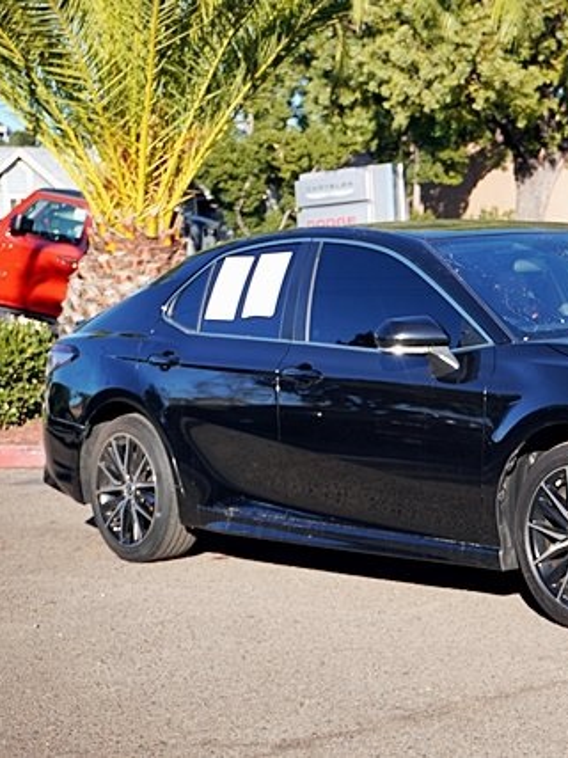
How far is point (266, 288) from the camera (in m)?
7.685
